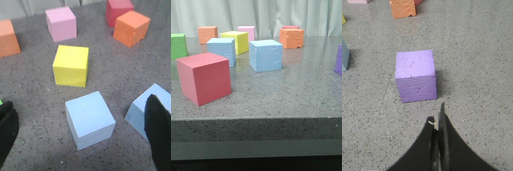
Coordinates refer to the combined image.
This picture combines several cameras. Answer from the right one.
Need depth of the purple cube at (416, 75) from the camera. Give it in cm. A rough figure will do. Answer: Close to 25 centimetres.
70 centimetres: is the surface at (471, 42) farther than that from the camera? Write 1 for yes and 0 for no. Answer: 0
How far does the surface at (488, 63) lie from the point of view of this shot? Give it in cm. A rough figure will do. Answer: That's 34 centimetres.
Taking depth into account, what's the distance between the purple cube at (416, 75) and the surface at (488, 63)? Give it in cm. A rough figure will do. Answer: Close to 17 centimetres.
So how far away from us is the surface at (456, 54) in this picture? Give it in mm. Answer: Around 366 millimetres.
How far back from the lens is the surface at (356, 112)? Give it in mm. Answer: 288 millimetres or so.
